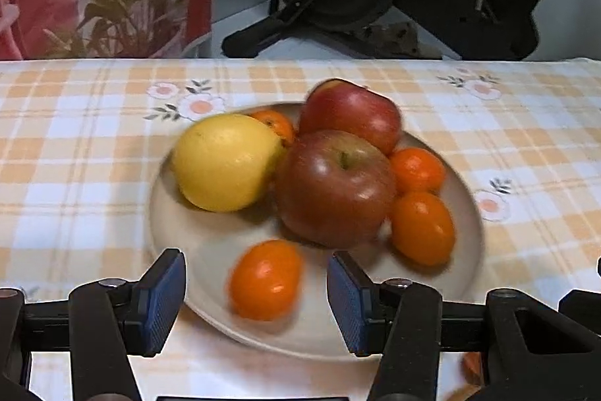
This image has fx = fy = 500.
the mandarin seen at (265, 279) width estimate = 3.4 centimetres.
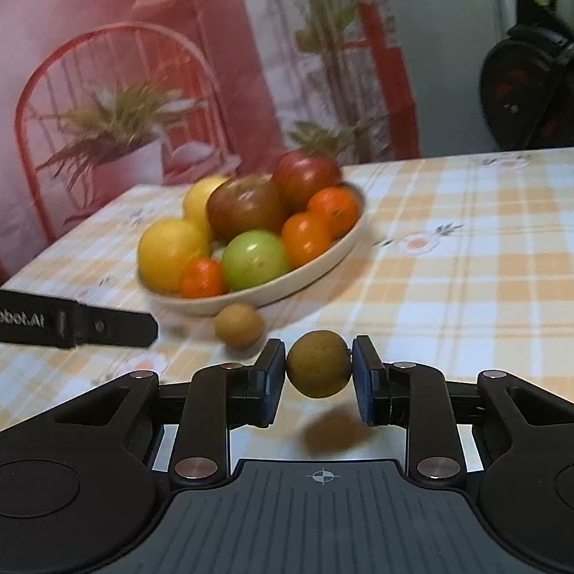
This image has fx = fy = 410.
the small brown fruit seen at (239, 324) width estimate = 2.7 centimetres.
